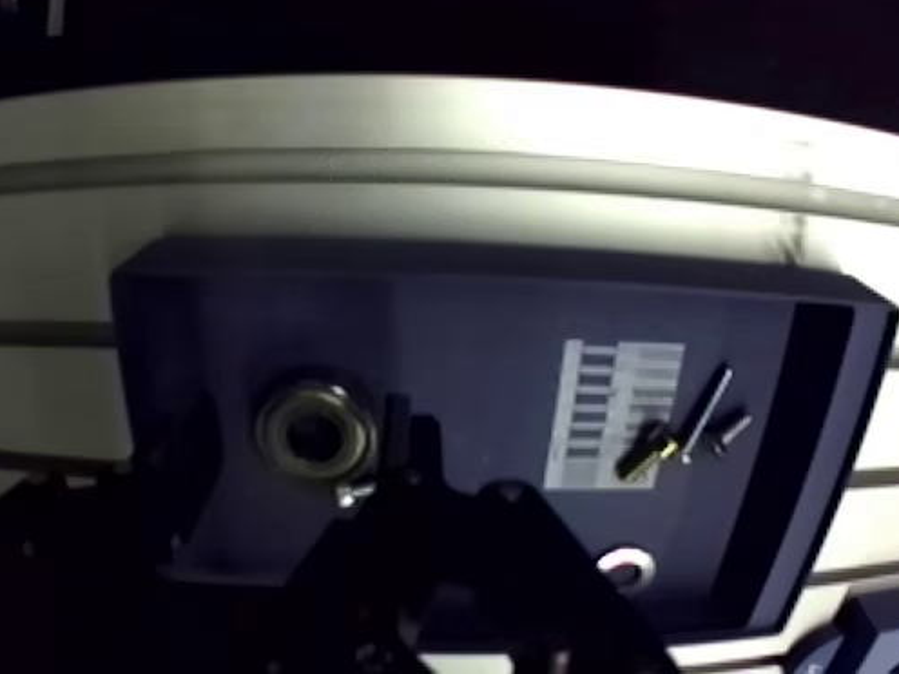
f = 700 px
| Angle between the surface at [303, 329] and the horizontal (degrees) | 2 degrees |
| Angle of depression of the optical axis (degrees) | 67 degrees |
